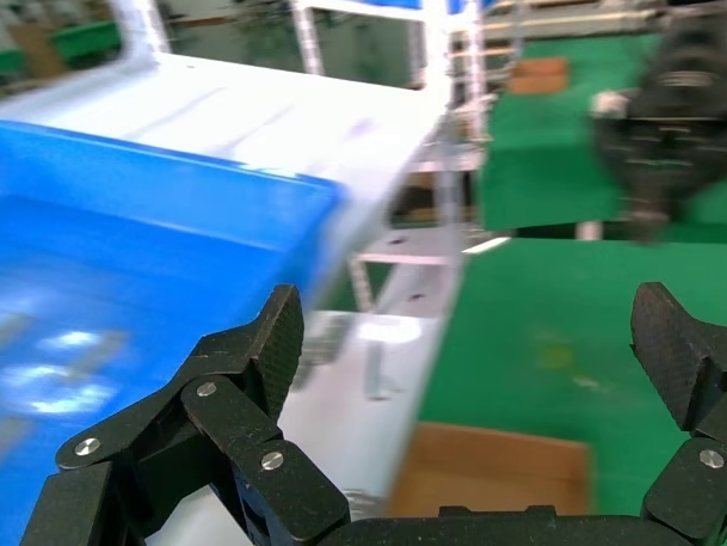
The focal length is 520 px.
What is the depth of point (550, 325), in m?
0.698
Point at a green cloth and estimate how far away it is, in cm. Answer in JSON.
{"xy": [567, 319], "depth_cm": 70.3}
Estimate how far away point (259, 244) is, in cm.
43.8
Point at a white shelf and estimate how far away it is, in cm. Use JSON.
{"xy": [233, 104], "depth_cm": 63.9}
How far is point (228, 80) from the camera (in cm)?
70.3
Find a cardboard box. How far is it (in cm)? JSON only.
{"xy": [497, 468], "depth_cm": 53.8}
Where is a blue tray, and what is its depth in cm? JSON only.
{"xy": [161, 210], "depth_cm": 45.7}
